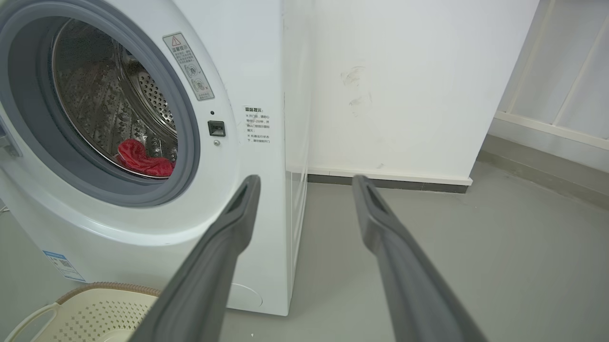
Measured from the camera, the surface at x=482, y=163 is 48 in away.
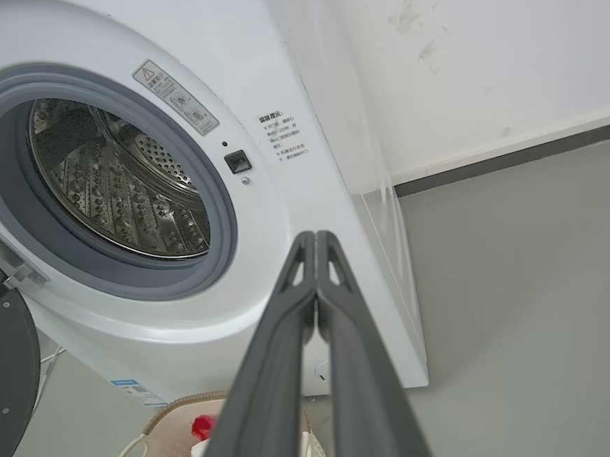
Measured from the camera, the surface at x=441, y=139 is 36 in away.
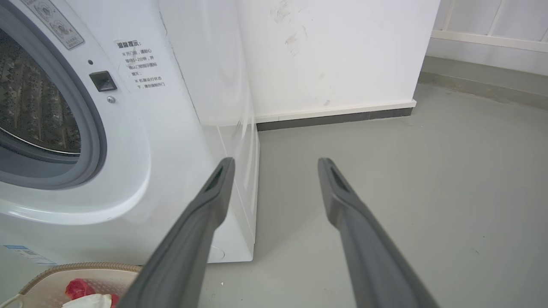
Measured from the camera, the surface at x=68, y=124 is 23 in away.
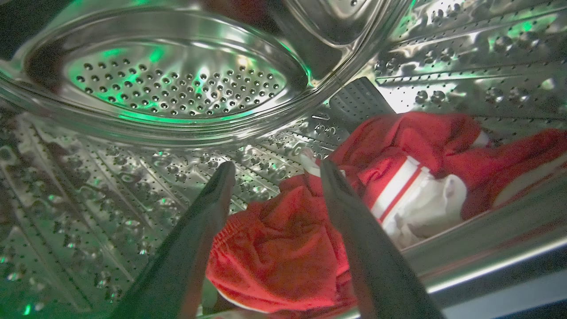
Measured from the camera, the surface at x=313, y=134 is 14 in away.
